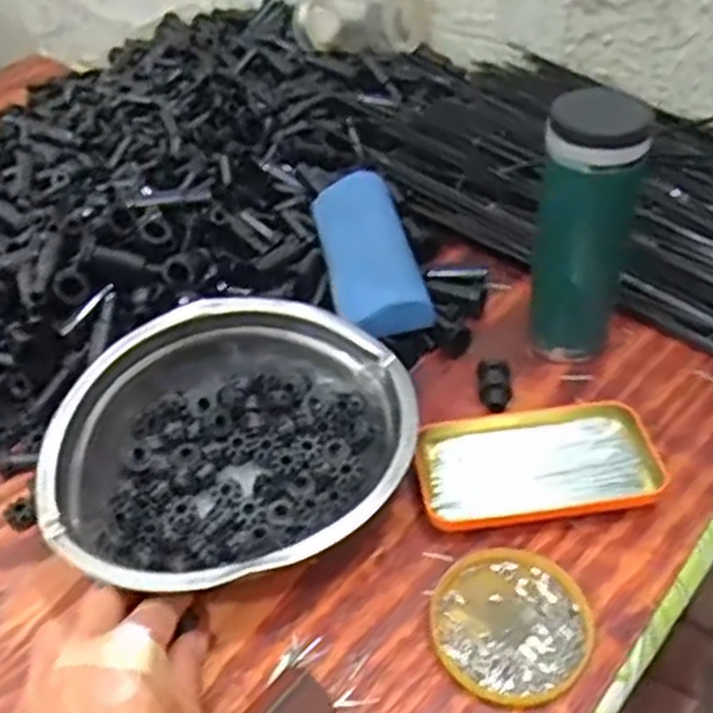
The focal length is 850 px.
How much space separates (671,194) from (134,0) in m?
0.899

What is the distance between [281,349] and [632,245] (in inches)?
11.37

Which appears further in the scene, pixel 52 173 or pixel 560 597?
pixel 52 173

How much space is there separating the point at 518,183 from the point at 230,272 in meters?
0.252

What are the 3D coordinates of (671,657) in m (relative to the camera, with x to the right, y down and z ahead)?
(0.429, 0.409, 1.172)

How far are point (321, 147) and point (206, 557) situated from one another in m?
0.429

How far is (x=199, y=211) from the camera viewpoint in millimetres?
657

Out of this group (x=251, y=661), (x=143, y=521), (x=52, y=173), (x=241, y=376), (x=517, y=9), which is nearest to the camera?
(x=251, y=661)

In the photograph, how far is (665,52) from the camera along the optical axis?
78.6cm

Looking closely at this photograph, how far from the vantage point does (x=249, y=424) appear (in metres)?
0.543

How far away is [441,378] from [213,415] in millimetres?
168

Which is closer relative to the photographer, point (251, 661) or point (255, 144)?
point (251, 661)

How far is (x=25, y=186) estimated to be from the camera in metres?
0.738

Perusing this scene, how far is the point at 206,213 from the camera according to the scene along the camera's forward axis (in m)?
0.659

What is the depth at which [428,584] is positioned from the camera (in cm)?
49.0

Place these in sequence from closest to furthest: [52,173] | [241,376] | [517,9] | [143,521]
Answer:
[143,521], [241,376], [52,173], [517,9]

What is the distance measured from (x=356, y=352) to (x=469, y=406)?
0.304 feet

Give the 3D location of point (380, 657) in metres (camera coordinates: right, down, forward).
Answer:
(0.013, 0.161, 0.459)

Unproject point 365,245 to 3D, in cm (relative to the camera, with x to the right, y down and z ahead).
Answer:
(0.7, -8.0, 61.0)

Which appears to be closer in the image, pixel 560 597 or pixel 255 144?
pixel 560 597

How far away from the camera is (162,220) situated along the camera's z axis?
0.622 m

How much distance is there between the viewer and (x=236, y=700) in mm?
442

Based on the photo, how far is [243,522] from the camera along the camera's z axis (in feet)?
1.657
